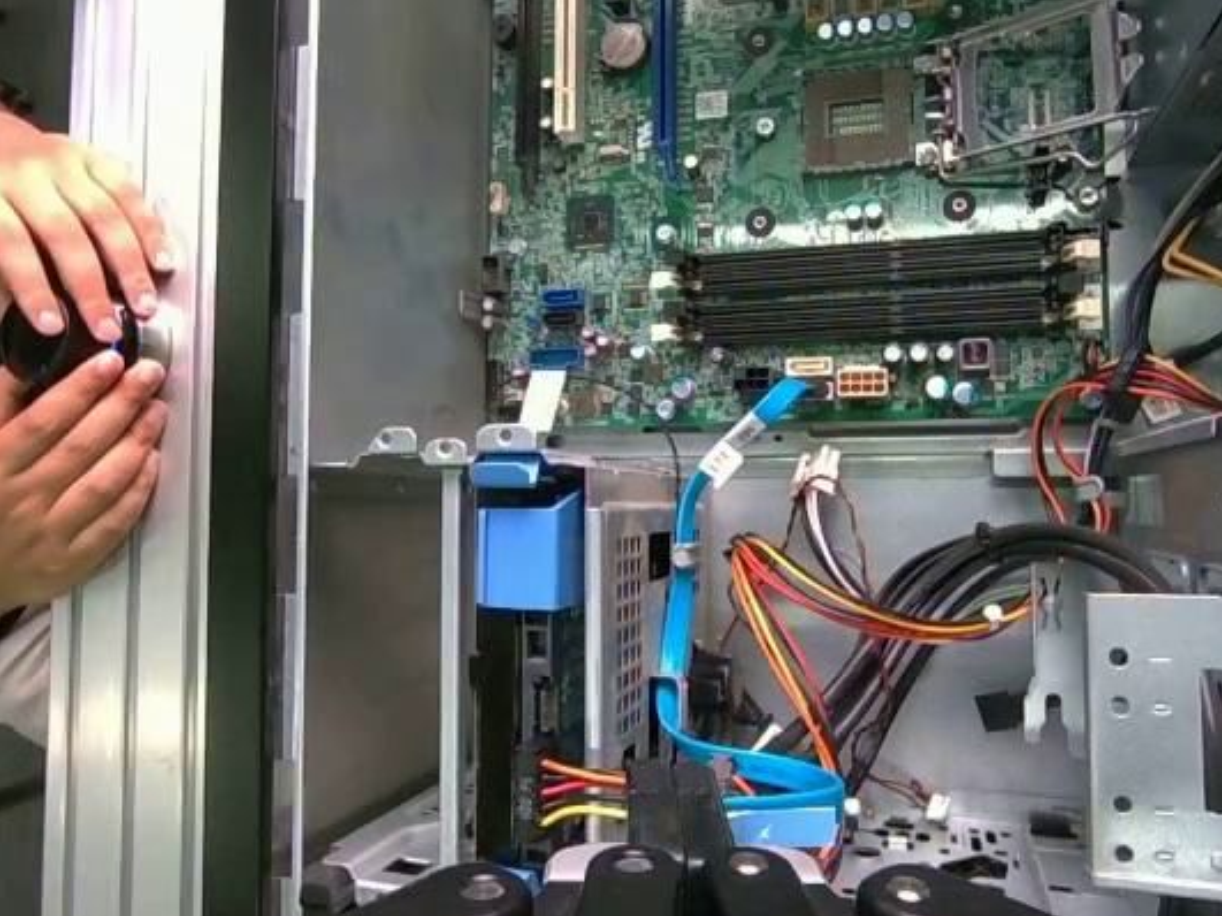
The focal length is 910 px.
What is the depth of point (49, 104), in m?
1.54
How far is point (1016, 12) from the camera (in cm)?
33.3
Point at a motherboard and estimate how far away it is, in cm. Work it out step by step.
Position in the image: (730, 212)
Edge pixels: (491, 155), (1080, 155)
Apparent size = 1080 − 491 = 589 px
Physical size ≈ 23.3 cm
Distance from the camera = focal length × physical size / apparent size = 910 × 23.3 / 589 = 36.0 cm
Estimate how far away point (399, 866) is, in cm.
25.7
